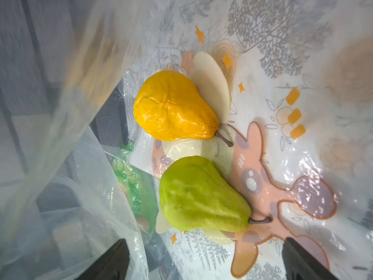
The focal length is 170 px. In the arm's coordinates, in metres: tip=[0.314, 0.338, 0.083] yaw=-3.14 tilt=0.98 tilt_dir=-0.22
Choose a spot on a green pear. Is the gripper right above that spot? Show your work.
Green pear: at (199, 198)
Where the gripper would land: (278, 206)
Offset right in the image ≈ -0.045 m
Offset up in the image ≈ -0.002 m
Image right, in the arm's axes = (cos(yaw), sin(yaw)) = (cos(-3.14), sin(-3.14)) = (-1.000, -0.002)
Image up, in the arm's axes = (-sin(yaw), cos(yaw)) = (0.002, -1.000)
Move = offset right × image right + offset up × image up = -0.045 × (-1.000, -0.002) + (-0.002) × (0.002, -1.000) = (0.045, 0.002) m
New position = tip + move = (0.314, 0.338) + (0.045, 0.002) = (0.359, 0.340) m
Distance to move = √(0.045² + 0.002²) = 0.045 m
Lined up (within 0.02 m)? 0.045 ≥ 0.02, so no
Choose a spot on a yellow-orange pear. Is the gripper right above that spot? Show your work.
Yellow-orange pear: at (173, 106)
Where the gripper would land: (278, 206)
Offset right in the image ≈ -0.079 m
Offset up in the image ≈ 0.069 m
Image right, in the arm's axes = (cos(yaw), sin(yaw)) = (cos(-3.14), sin(-3.14)) = (-1.000, -0.002)
Image up, in the arm's axes = (-sin(yaw), cos(yaw)) = (0.002, -1.000)
Move = offset right × image right + offset up × image up = -0.079 × (-1.000, -0.002) + 0.069 × (0.002, -1.000) = (0.079, -0.069) m
New position = tip + move = (0.314, 0.338) + (0.079, -0.069) = (0.393, 0.269) m
Distance to move = √(0.079² + (-0.069)²) = 0.105 m
Lined up (within 0.02 m)? 0.105 ≥ 0.02, so no
